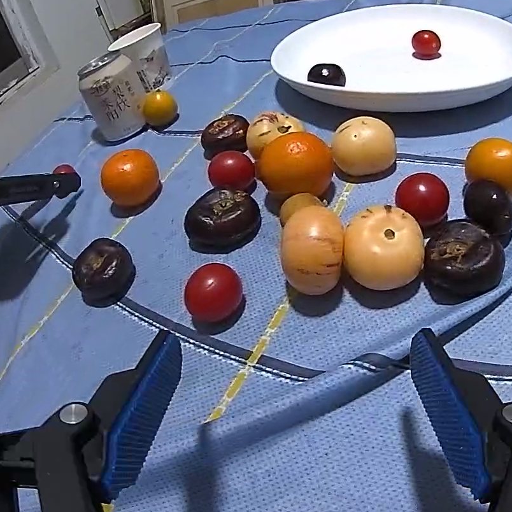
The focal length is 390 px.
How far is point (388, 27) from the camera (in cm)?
41.2
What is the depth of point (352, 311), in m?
0.19
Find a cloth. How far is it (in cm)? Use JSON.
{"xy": [325, 416], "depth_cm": 15.4}
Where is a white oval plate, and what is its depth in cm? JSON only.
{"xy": [484, 54], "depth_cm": 33.7}
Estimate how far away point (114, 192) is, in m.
0.28
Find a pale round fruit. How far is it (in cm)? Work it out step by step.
Pixel: (363, 146)
Edges: (358, 117), (368, 174)
Apparent span = sqrt((368 - 358)^2 + (174 - 117)^2) = 58 px
Actual span ≈ 3.8 cm
Distance from the camera = focal length * actual span / apparent span = 390 * 3.8 / 58 = 25.6 cm
